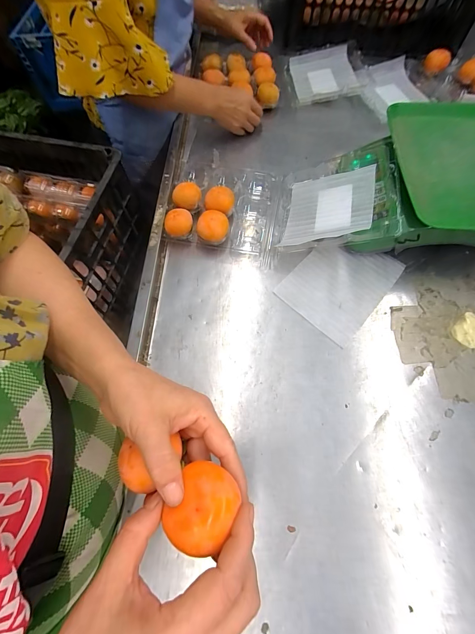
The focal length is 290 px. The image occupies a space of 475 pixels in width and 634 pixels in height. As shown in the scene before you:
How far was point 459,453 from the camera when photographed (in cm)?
41.0

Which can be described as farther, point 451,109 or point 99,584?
point 451,109

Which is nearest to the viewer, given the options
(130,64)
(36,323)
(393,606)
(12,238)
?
(36,323)

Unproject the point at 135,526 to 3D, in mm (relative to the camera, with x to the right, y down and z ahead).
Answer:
(-66, 135, 184)

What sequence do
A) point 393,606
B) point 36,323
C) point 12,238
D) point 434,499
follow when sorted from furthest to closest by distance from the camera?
1. point 434,499
2. point 393,606
3. point 12,238
4. point 36,323

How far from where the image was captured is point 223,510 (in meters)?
0.185

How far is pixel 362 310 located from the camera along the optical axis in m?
0.495

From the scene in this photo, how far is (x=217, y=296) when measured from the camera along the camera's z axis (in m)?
0.506

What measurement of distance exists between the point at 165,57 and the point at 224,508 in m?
0.751

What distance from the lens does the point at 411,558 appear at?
1.167 feet

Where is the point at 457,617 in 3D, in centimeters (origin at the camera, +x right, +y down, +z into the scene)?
(25.9, 35.3, 33.6)

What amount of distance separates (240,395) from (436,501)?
0.967ft

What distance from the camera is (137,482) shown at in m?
0.209

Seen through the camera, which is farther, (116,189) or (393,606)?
(116,189)

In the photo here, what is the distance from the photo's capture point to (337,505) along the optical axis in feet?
1.241

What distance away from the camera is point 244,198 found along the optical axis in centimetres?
57.7

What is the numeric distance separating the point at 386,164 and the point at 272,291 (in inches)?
11.67

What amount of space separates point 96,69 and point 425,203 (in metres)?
0.581

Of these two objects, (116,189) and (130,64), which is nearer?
(130,64)

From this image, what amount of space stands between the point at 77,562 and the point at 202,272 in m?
0.405

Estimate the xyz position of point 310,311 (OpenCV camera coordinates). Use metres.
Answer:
(0.124, -0.009, 0.490)

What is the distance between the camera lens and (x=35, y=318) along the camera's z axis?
0.746ft

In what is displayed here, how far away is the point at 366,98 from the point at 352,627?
1006mm
